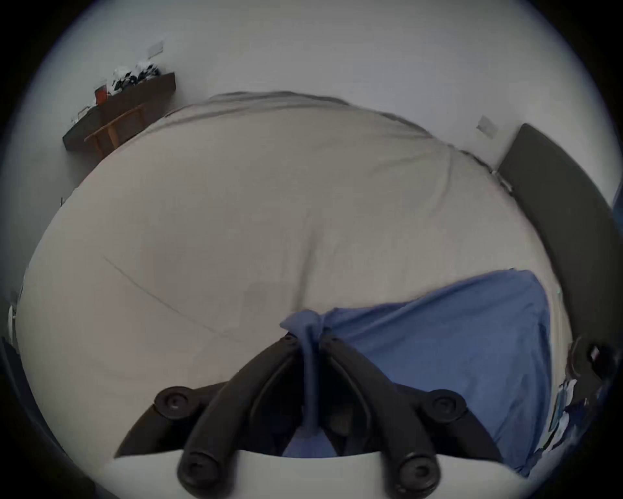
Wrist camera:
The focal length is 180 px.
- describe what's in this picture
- A wrist-camera view of a black gripper pinching a piece of blue fabric over a bed with a light beige sheet, with a dark headboard on the right and a small table against the wall at the upper left.
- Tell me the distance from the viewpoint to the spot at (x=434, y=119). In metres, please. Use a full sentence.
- Looking through the camera, the spot at (x=434, y=119) is about 0.726 meters away.
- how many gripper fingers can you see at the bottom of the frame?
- There are two gripper fingers.
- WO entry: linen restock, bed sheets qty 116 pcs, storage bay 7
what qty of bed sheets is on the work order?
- 116 pcs
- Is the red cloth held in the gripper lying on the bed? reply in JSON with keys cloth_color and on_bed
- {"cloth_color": "blue, not red", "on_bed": true}
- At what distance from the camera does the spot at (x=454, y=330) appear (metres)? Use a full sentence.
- The distance between the camera and the spot at (x=454, y=330) comes out to 0.156 meters.
